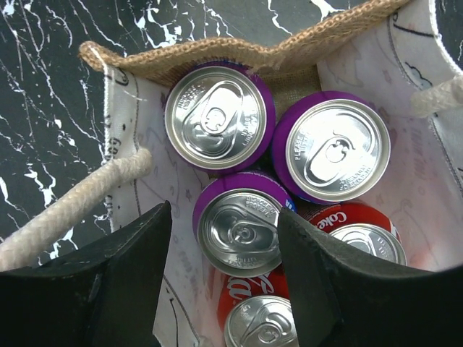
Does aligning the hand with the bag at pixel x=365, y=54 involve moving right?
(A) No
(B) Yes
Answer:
(B) Yes
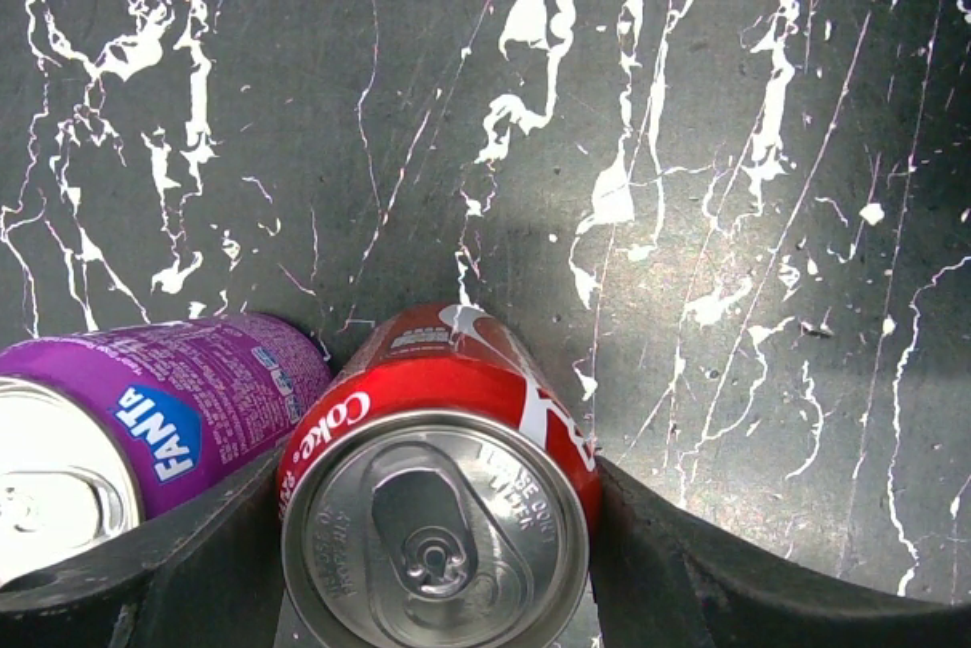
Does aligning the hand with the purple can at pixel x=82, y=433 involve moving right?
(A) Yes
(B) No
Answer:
(B) No
